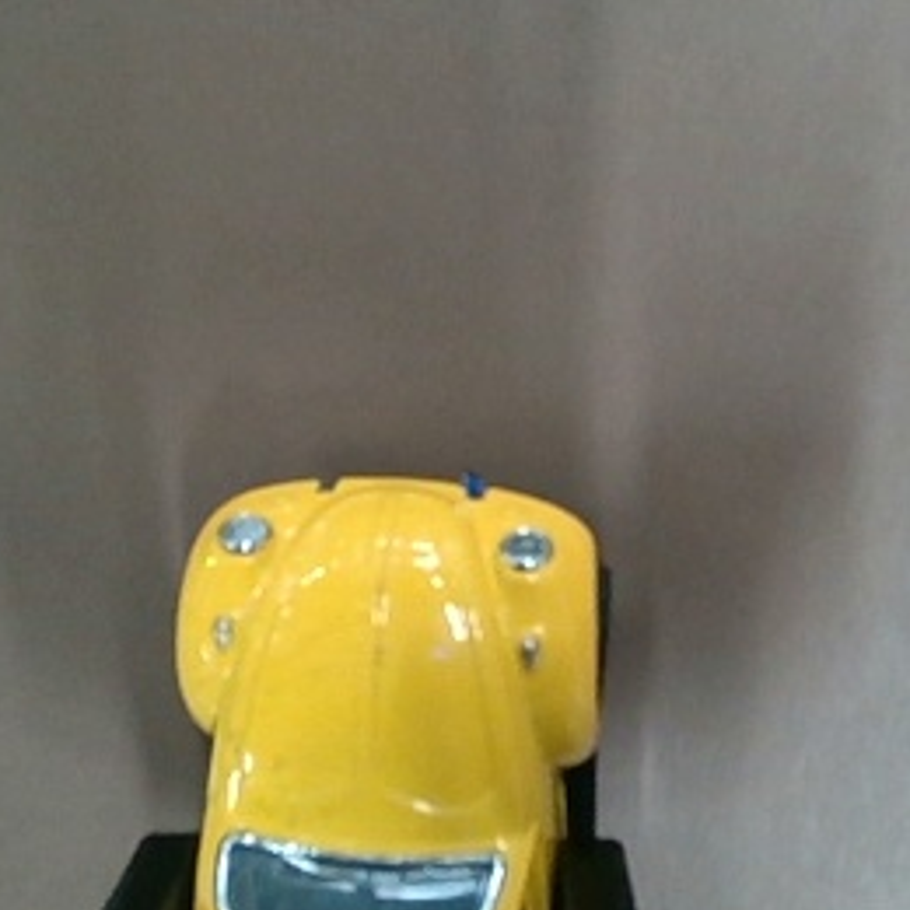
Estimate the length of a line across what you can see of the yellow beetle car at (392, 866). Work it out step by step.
Real size ~ 3.5 cm
Edge pixels: (201, 866), (551, 866)
Size in the image = 551 - 201 = 350 px
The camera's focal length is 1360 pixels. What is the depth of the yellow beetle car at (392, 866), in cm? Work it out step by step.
Distance from the camera = focal length * real size / size in the image = 1360 * 3.5 / 350 = 13.6 cm
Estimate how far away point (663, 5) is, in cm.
14.0
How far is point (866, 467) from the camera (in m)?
0.147
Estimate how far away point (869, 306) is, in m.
0.144
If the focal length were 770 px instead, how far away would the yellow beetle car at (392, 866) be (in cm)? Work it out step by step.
Distance from the camera = focal length * real size / size in the image = 770 * 3.5 / 350 = 7.7 cm
